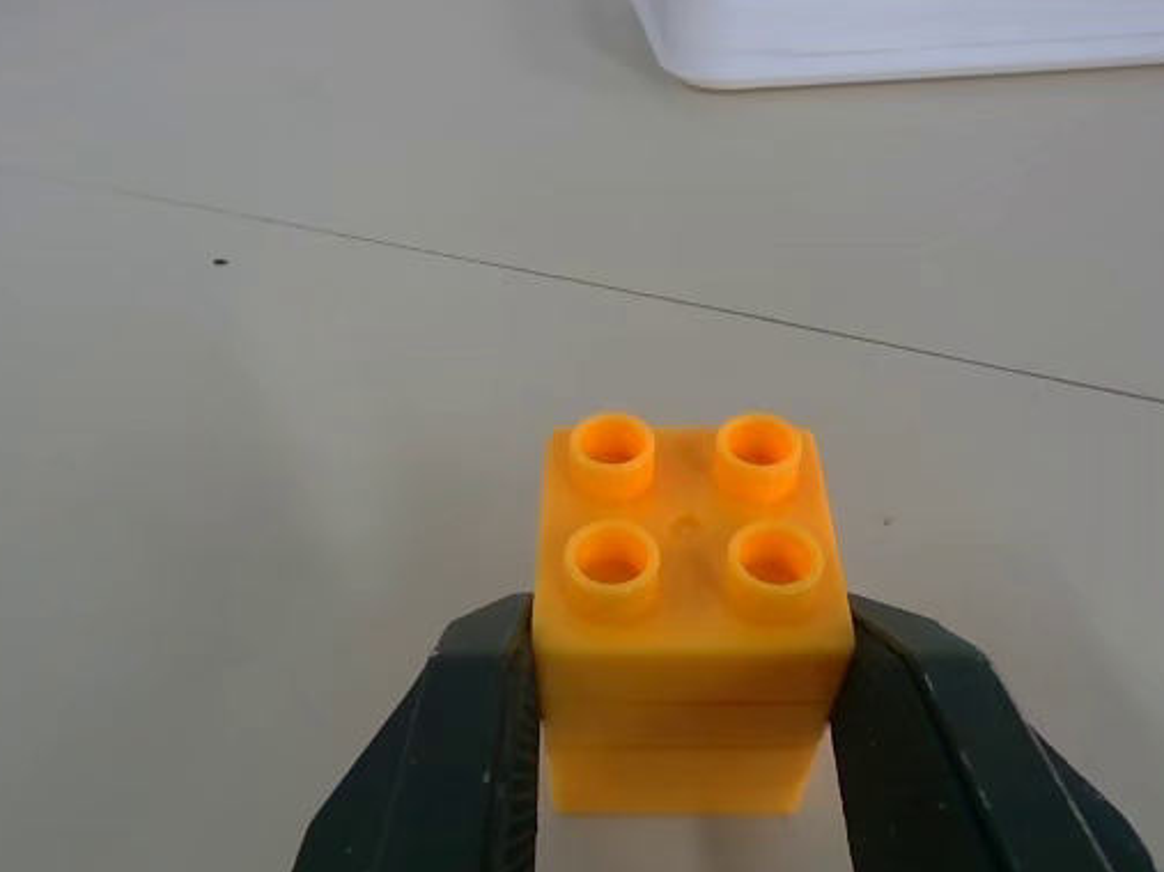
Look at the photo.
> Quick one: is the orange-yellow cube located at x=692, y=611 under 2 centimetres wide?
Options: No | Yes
No
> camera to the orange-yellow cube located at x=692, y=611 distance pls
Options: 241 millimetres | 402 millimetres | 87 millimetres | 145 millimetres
87 millimetres
